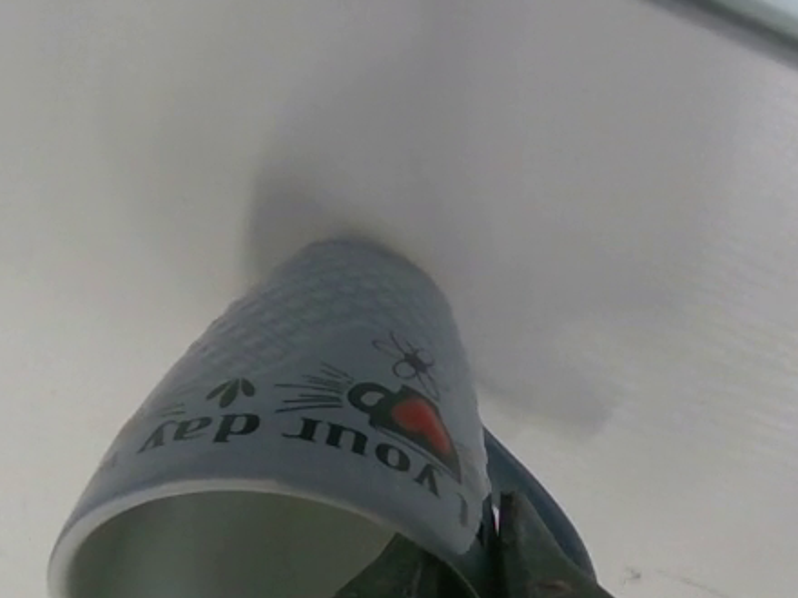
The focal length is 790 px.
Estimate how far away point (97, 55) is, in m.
0.170
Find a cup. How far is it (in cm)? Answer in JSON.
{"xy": [294, 452], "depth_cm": 11.1}
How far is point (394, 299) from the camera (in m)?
0.158
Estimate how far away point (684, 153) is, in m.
0.161
